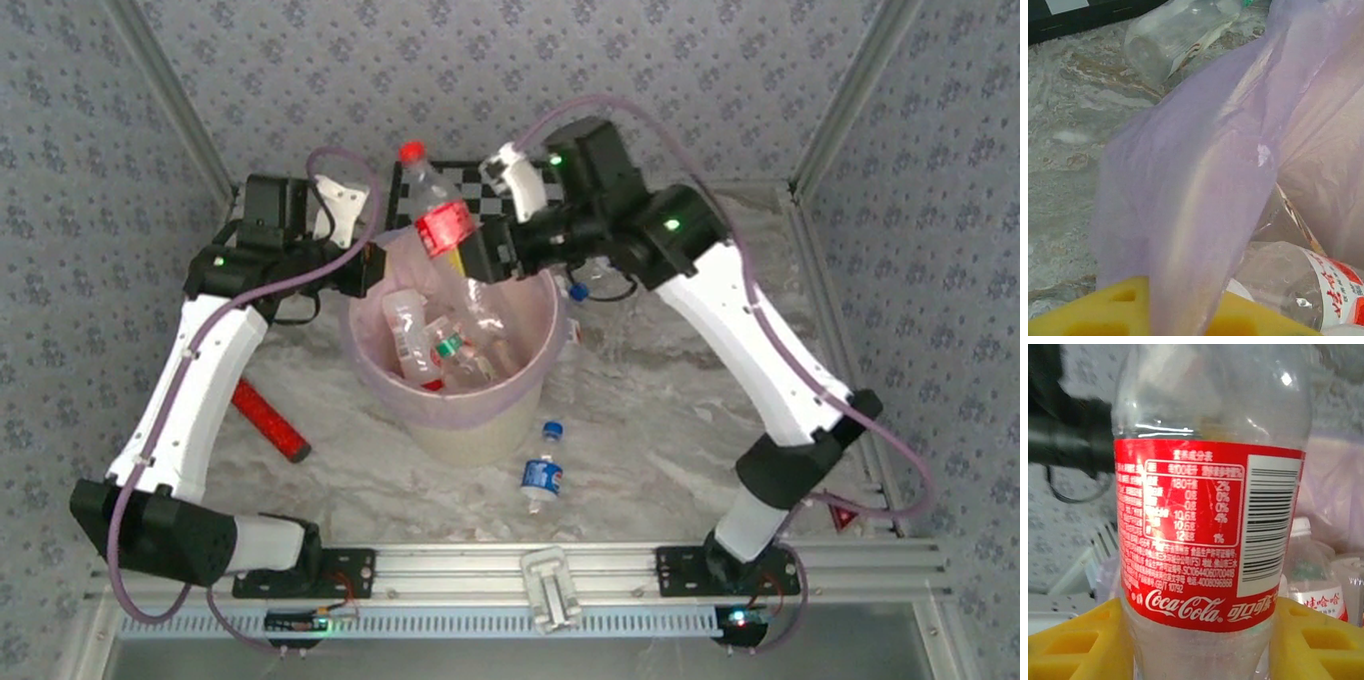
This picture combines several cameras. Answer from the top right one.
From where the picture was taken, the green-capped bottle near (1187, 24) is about 411mm away.
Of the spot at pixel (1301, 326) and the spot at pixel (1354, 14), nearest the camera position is the spot at pixel (1301, 326).
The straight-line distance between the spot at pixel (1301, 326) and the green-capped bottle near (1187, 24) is 384mm.
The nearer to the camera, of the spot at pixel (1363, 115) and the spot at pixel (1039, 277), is the spot at pixel (1363, 115).
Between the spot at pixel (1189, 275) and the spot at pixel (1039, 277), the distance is 313mm.
